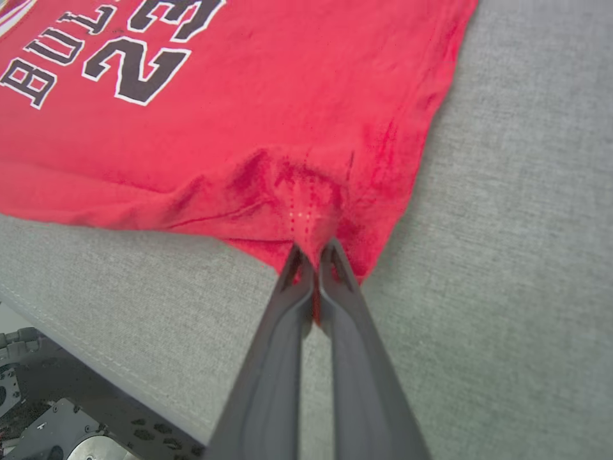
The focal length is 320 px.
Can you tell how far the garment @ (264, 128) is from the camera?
Its depth is about 15.8 cm.
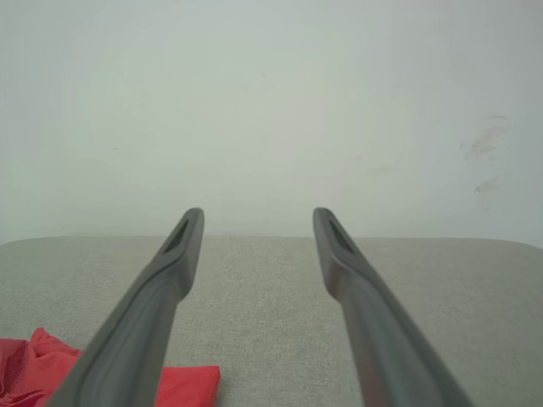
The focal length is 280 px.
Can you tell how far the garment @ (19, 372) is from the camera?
Its depth is about 21.7 cm.
